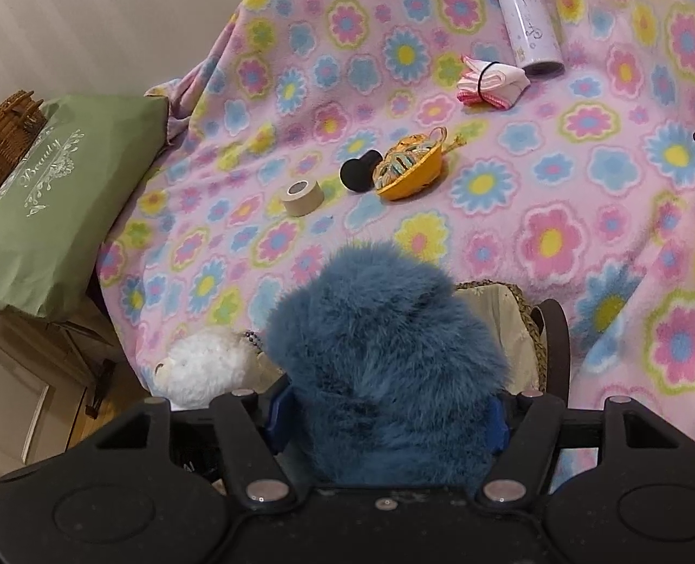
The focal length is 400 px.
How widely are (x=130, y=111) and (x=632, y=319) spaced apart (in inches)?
31.48

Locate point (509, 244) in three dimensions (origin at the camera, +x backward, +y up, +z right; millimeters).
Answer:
(-304, 30, 128)

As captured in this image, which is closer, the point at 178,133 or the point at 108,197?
the point at 108,197

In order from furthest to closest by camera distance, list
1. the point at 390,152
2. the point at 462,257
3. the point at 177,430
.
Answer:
1. the point at 390,152
2. the point at 462,257
3. the point at 177,430

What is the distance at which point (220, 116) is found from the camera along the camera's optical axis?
65.0cm

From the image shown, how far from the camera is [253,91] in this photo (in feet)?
1.99

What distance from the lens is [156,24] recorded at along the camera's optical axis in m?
0.59

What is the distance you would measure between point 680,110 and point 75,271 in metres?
0.75

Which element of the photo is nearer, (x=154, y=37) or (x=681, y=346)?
(x=681, y=346)

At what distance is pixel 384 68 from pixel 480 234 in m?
0.34

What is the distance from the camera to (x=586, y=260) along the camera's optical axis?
0.865 feet

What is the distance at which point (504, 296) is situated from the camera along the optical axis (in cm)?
28.1

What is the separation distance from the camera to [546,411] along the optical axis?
8.0 cm

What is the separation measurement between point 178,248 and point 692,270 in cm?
60.5

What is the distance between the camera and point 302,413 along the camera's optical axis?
4.57 inches

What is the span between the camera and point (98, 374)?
5.189 ft

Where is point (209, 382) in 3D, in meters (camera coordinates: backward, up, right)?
(-0.183, -0.048, -0.067)

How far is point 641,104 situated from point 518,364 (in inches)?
11.99

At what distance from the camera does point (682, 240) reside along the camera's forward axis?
21.0 centimetres

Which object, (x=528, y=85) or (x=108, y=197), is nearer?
(x=528, y=85)

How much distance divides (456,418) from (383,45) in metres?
0.55

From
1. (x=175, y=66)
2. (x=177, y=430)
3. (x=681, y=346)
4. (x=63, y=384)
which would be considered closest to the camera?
(x=177, y=430)

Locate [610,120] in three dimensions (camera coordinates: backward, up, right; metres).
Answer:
(-0.318, 0.163, 0.259)
